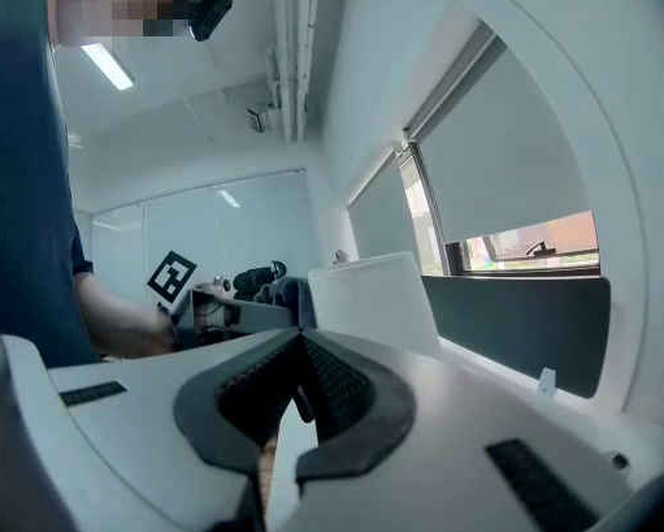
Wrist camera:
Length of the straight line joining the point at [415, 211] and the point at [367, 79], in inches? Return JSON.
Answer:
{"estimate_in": 34.0}
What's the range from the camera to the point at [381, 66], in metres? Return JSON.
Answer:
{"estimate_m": 0.696}
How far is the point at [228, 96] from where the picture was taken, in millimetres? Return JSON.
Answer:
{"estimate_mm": 2063}
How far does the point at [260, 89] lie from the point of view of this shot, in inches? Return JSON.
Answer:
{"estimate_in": 83.3}
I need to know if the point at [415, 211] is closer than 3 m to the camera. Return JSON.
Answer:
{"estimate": true}
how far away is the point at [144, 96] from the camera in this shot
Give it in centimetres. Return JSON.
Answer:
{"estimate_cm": 144.5}
